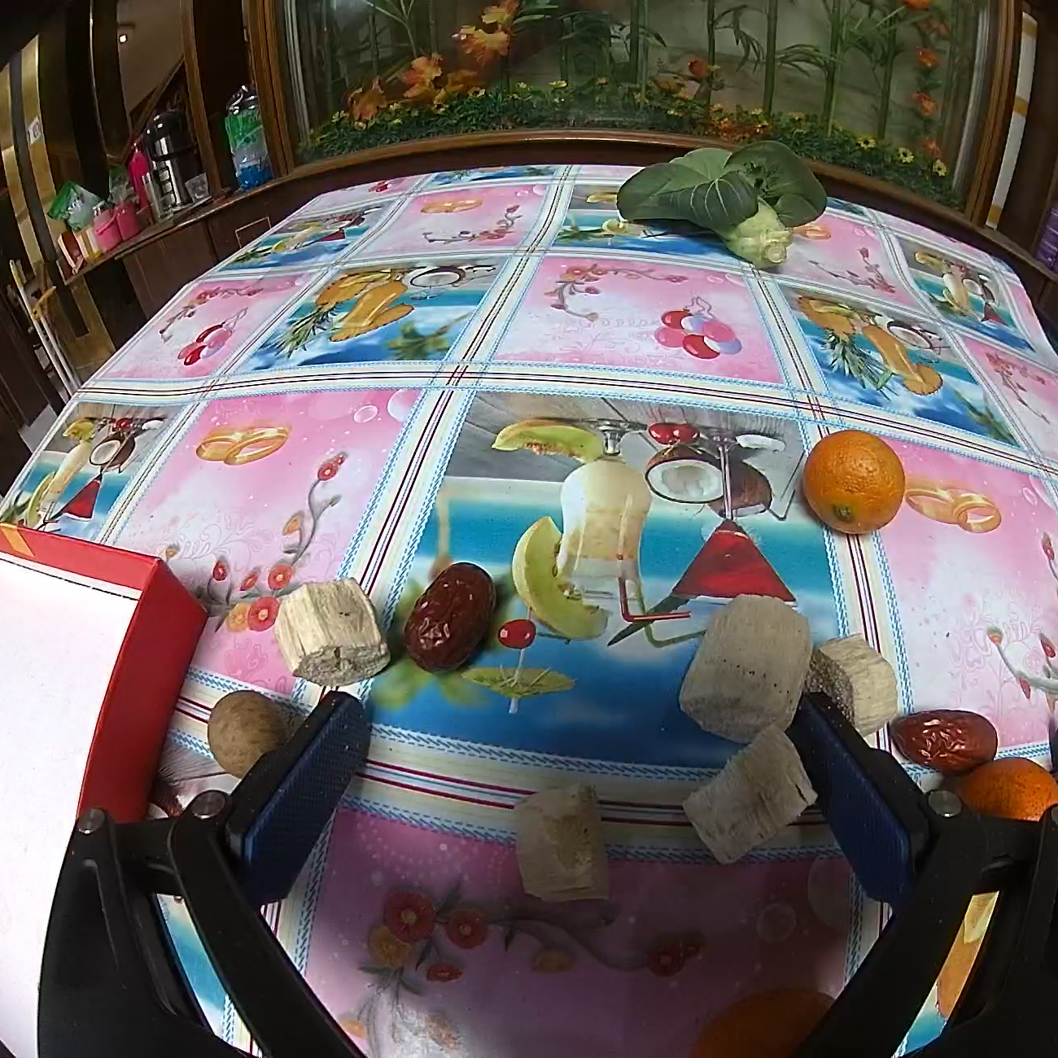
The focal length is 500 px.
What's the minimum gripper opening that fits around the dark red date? 19 mm
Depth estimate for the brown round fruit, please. That's 88 mm.
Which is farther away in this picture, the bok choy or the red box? It would be the bok choy.
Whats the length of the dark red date Approximately 28 mm.
